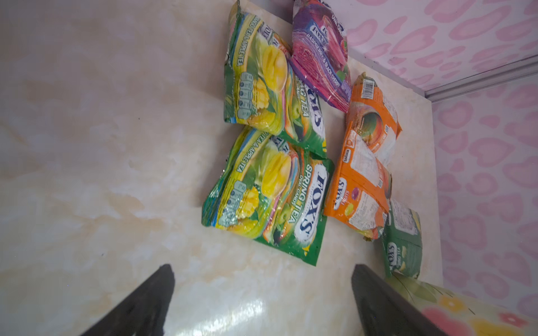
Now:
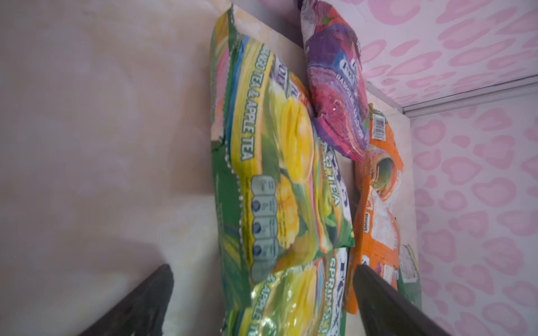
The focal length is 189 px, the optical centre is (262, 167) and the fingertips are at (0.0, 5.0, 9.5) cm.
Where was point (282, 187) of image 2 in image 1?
[258, 83]
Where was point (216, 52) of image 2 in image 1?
[230, 22]
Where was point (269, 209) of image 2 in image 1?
[248, 87]
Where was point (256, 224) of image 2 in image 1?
[241, 92]
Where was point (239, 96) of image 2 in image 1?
[239, 39]
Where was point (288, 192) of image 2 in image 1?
[262, 87]
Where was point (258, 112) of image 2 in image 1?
[247, 45]
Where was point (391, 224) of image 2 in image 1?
[376, 167]
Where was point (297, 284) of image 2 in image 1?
[273, 156]
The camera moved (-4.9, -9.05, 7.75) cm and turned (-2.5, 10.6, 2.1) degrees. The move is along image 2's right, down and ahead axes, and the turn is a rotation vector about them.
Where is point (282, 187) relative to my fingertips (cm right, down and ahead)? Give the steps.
Same point in image 1: (258, 83)
Lens distortion: small, but non-square pixels can throw off triangulation
Depth ≈ 9.4 cm
Right of the camera = (x - centre x) · depth / focal length = (282 - 262) · 9.4 / 189 = 1.0 cm
Down from the camera = (y - centre y) · depth / focal length = (187 - 167) · 9.4 / 189 = 1.0 cm
From the fingertips = (right, down, depth) - fingertips = (1.0, 1.0, 9.4) - (0.0, 5.0, 9.5) = (1.0, -4.0, -0.1) cm
Is that point where the fingertips would close? no
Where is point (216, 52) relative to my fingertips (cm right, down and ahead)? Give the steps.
Same point in image 1: (230, 22)
Lens distortion: small, but non-square pixels can throw off triangulation
Depth ≈ 10.2 cm
Right of the camera ≈ -2.5 cm
Down from the camera ≈ -5.8 cm
From the fingertips = (right, down, depth) - fingertips = (-2.5, -5.8, 10.2) - (0.0, 5.0, 9.5) = (-2.5, -10.8, 0.7) cm
Is that point where the fingertips would close? no
